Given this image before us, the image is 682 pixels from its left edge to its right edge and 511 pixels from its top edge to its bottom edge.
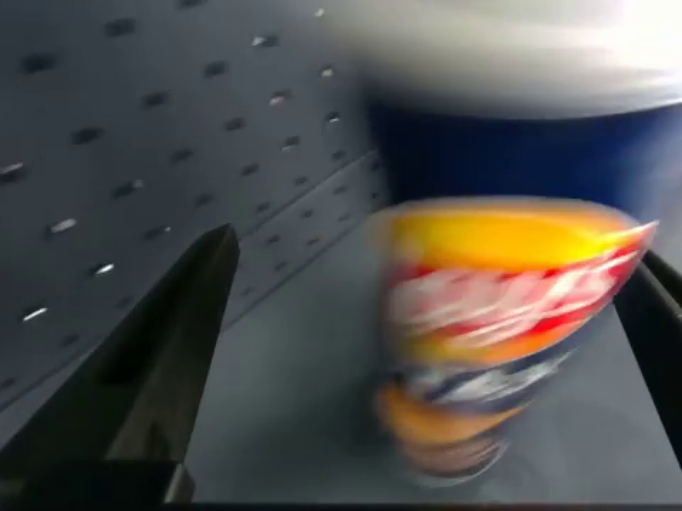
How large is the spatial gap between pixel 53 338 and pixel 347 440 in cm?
13.6

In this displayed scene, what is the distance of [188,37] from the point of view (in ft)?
0.589

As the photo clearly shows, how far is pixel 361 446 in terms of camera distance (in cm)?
21.6

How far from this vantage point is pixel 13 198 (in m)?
0.171

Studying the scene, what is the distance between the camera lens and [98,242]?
199 mm

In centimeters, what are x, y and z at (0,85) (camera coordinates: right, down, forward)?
(-10.3, -5.2, 15.2)

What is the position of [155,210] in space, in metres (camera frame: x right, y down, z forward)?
(-0.079, -0.019, 0.209)

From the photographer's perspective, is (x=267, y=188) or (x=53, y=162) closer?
(x=53, y=162)

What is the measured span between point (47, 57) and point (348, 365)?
0.582 feet

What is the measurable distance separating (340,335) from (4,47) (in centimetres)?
18.1

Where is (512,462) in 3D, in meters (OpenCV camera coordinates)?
(0.077, 0.093, 0.200)

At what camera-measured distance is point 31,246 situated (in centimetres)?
18.3

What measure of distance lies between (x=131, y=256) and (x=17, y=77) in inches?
3.20

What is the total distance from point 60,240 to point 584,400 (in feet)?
0.780

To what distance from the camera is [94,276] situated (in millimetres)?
206

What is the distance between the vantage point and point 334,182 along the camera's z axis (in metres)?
0.274

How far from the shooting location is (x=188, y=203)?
0.713ft

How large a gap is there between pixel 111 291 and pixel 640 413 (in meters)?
0.248

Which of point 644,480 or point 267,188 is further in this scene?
point 267,188

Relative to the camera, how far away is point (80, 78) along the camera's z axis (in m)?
0.164
